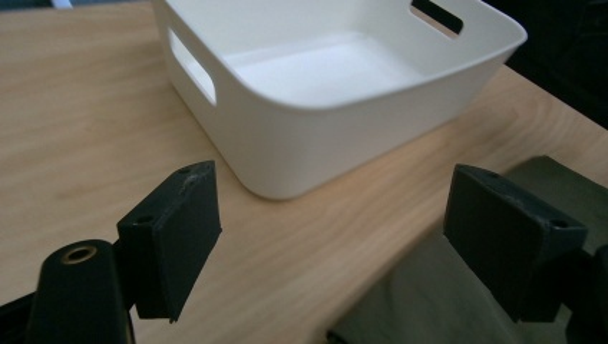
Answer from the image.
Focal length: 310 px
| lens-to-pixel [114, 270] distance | 5.9 centimeters |
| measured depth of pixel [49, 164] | 20.9 centimeters |
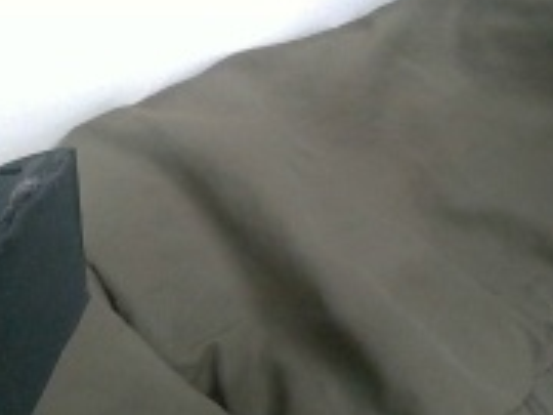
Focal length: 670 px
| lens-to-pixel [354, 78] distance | 21.5 centimeters |
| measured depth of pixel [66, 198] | 8.7 centimeters |
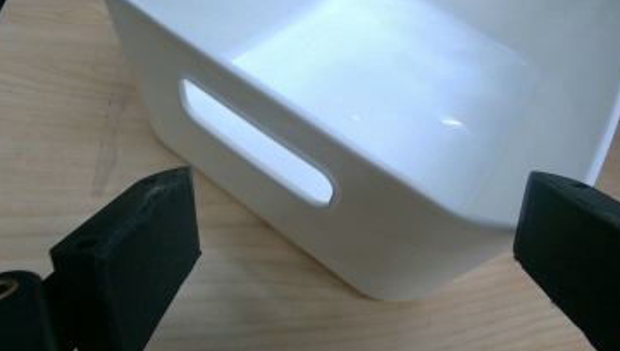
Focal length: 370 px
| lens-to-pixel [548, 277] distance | 8.3 centimeters |
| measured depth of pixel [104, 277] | 6.2 centimeters |
